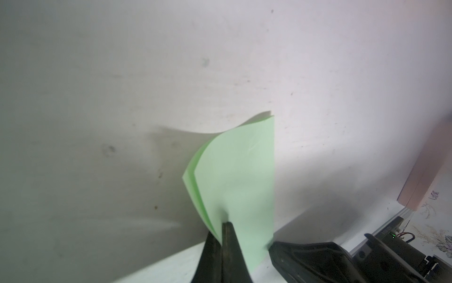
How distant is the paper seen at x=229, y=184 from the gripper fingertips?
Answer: 28 mm
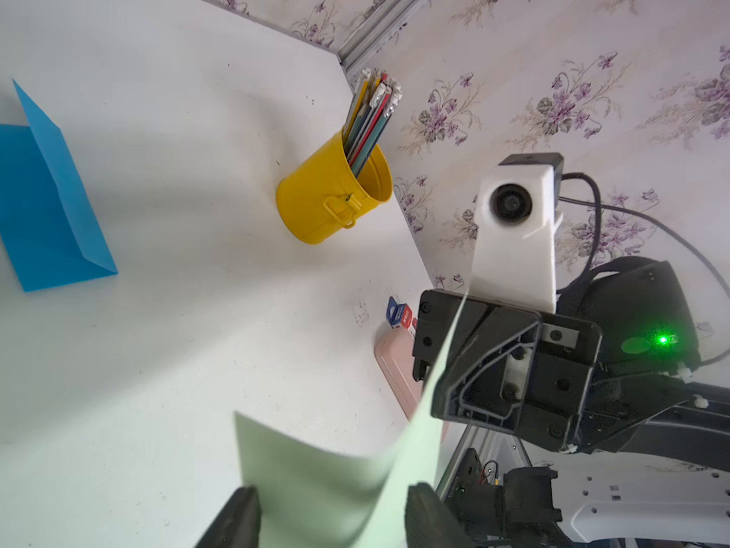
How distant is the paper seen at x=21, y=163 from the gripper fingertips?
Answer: 318 mm
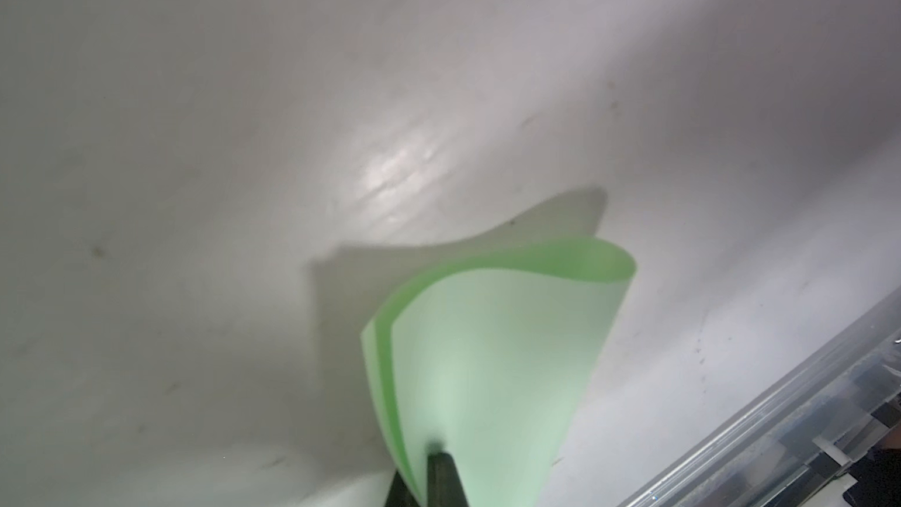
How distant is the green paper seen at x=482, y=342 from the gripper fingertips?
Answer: 37 mm
